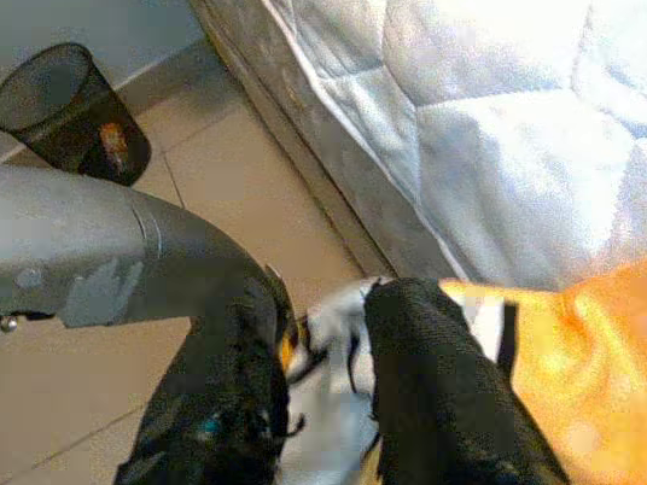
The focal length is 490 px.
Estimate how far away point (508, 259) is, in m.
0.231
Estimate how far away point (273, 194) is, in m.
0.945
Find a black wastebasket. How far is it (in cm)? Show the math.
Position in the image: (71, 109)
Edge pixels: (35, 153), (118, 95)
Size in pixels = sqrt((118 - 35)**2 + (153 - 95)**2) = 101 px
Actual size ~ 20.5 cm
Distance from the camera = focal length * actual size / size in pixels = 490 * 20.5 / 101 = 99.5 cm
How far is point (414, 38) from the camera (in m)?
0.255
